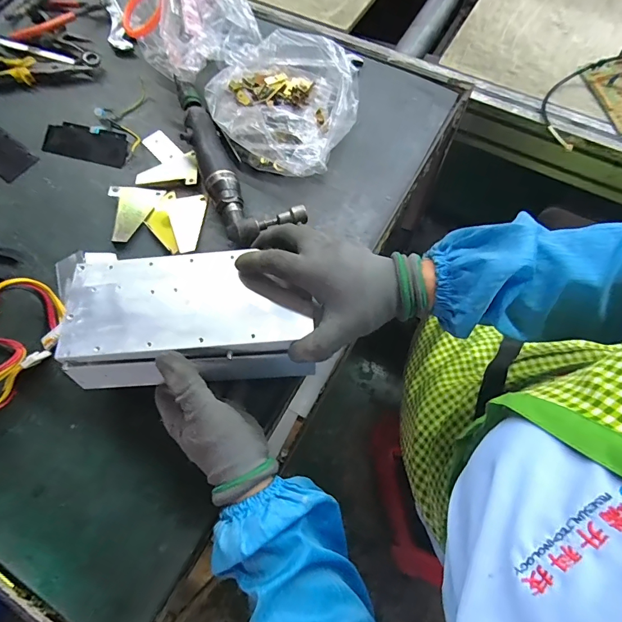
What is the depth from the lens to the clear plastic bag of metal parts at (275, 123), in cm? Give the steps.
Edge pixels: (205, 100), (359, 100)
True size across the line of sight ~ 19.9 cm
Size in pixels = 359 - 205 = 154 px
Focal length ~ 390 px
Distance = focal length * true size / size in pixels = 390 * 19.9 / 154 = 50.4 cm
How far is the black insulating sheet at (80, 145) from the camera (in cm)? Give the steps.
Edge pixels: (45, 135), (128, 153)
True size across the line of sight ~ 11.8 cm
Size in pixels = sqrt((128 - 45)**2 + (153 - 135)**2) = 85 px
Distance = focal length * true size / size in pixels = 390 * 11.8 / 85 = 54.1 cm
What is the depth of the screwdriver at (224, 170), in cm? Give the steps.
Edge pixels: (174, 78), (306, 222)
True size across the line of sight ~ 25.3 cm
Size in pixels = sqrt((306 - 174)**2 + (222 - 78)**2) = 195 px
Distance = focal length * true size / size in pixels = 390 * 25.3 / 195 = 50.6 cm
